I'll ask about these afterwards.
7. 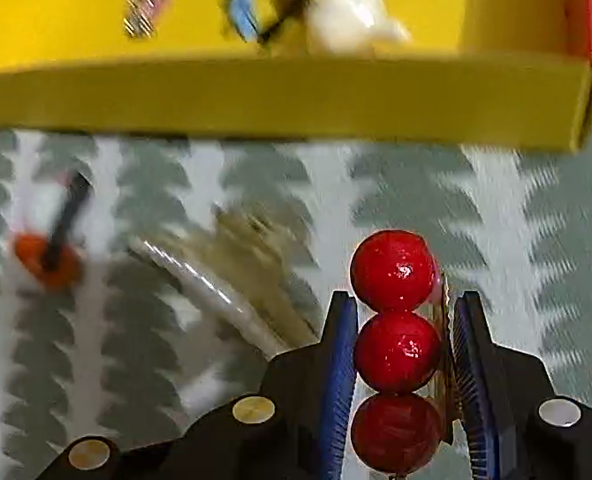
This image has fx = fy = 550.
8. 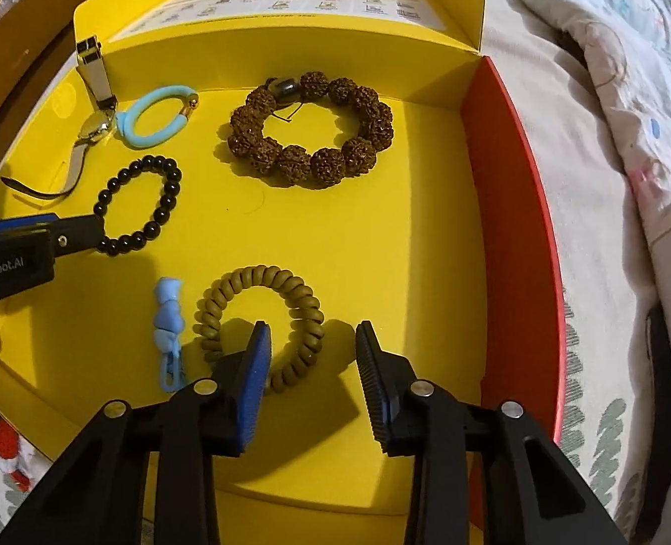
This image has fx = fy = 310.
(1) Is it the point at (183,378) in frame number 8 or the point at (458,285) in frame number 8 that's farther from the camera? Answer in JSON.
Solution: {"estimate": "point at (458,285) in frame number 8"}
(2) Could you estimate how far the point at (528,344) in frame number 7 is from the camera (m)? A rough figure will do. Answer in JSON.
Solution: {"estimate_m": 0.18}
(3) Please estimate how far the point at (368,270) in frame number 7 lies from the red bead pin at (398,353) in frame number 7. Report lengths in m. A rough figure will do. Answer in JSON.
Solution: {"estimate_m": 0.02}
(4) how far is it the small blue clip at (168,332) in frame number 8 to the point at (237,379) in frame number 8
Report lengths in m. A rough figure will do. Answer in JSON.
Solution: {"estimate_m": 0.06}
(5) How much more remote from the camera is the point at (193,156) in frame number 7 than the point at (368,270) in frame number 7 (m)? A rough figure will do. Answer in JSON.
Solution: {"estimate_m": 0.13}
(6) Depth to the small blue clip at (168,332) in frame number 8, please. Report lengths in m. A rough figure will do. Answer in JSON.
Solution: {"estimate_m": 0.12}
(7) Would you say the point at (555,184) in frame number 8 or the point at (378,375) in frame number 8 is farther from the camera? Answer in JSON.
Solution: {"estimate": "point at (555,184) in frame number 8"}
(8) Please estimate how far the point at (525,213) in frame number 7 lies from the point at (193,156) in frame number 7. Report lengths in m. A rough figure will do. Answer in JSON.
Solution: {"estimate_m": 0.15}
